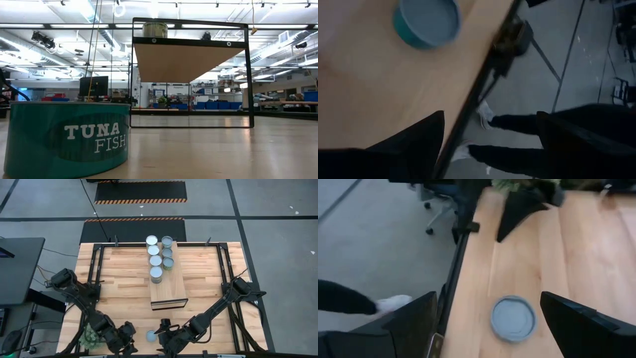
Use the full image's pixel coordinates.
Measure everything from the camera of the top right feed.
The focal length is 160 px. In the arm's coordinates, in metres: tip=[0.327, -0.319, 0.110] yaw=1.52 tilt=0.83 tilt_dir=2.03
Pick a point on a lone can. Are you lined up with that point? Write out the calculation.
Lone can: pixel (428, 22)
Where the gripper would land if lowered vertically: (422, 109)
Gap right in the image ≈ -0.009 m (as if seen from straight overhead; perspective puts the point's pixel right of the landing spot)
Gap up in the image ≈ 0.091 m
Image right, in the arm's axes = (cos(yaw), sin(yaw)) = (cos(1.52), sin(1.52)) = (0.051, 0.999)
Image up, in the arm's axes = (-sin(yaw), cos(yaw)) = (-0.999, 0.051)
Move = gap right · image right + gap up · image up = -0.009 · (0.051, 0.999) + 0.091 · (-0.999, 0.051) = (-0.091, -0.004) m
New position = tip + move = (0.327, -0.319) + (-0.091, -0.004) = (0.236, -0.323) m
Distance to move = √((-0.091)² + (-0.004)²) = 0.091 m
Lined up (within 0.02 m)? 0.091 ≥ 0.02, so no
